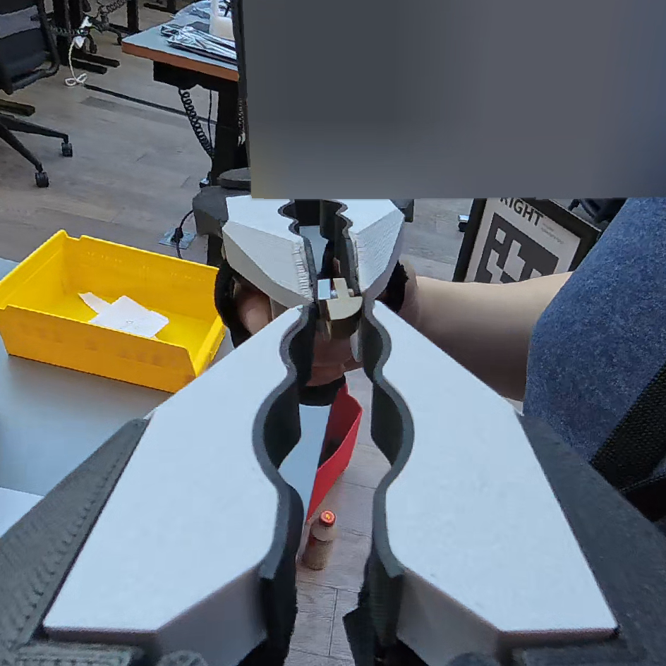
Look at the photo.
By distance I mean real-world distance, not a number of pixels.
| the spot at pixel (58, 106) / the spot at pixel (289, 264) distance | 3919 millimetres |
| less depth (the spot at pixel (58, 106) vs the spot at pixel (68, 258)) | the spot at pixel (68, 258) |
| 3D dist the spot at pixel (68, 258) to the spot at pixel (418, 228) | 2405 millimetres |
